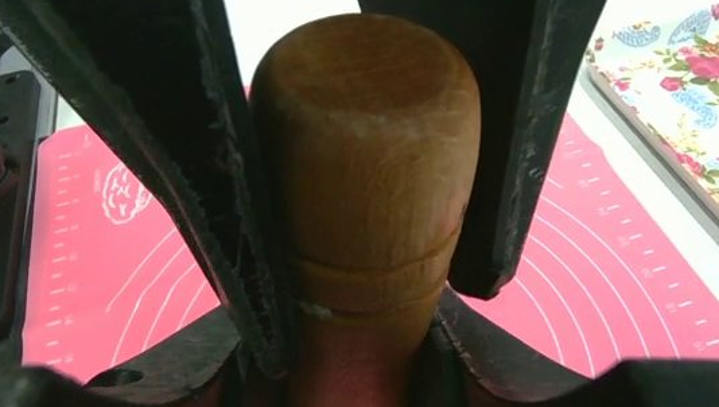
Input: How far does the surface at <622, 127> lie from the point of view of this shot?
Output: roughly 32.8 centimeters
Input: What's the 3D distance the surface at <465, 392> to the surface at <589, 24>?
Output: roughly 4.8 centimeters
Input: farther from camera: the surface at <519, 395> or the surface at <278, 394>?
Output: the surface at <278, 394>
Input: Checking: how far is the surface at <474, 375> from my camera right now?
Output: roughly 7.5 centimeters
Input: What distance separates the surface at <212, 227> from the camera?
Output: roughly 6.2 centimeters
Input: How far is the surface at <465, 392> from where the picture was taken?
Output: roughly 7.6 centimeters
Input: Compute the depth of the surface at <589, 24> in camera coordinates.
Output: roughly 6.7 centimeters
